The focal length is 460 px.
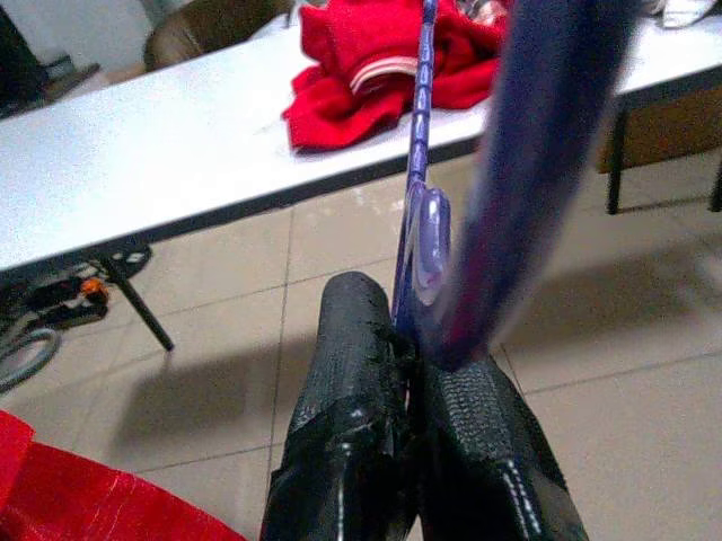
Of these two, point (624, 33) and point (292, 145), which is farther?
point (292, 145)

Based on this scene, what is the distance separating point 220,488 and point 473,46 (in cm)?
92.3

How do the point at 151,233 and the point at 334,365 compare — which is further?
the point at 151,233

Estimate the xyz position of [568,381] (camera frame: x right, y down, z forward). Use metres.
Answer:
(0.391, 0.217, 0.874)

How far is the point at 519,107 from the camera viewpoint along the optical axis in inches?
2.60

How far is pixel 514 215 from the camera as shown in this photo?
0.068 metres

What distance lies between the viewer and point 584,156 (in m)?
0.068

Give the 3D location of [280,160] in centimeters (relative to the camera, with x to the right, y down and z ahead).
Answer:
(-6.7, -8.7, 36.9)

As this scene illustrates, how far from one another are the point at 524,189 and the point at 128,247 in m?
0.354

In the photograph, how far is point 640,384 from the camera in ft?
2.721

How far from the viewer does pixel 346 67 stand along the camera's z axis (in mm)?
358

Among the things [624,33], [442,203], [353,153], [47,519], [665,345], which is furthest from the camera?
[665,345]

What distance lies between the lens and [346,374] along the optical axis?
0.213 ft

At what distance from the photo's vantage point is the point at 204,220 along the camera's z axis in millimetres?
342

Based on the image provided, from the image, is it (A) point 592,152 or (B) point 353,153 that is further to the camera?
(B) point 353,153

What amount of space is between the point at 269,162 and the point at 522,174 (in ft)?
1.082

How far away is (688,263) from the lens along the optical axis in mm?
993

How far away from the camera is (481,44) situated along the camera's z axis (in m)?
0.352

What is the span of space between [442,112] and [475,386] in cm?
32.0

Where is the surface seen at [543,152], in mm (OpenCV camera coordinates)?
(26, -17, 66)

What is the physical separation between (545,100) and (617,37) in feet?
0.042

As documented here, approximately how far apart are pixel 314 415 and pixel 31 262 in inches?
15.26

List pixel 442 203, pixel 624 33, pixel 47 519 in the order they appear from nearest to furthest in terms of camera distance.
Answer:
1. pixel 624 33
2. pixel 442 203
3. pixel 47 519
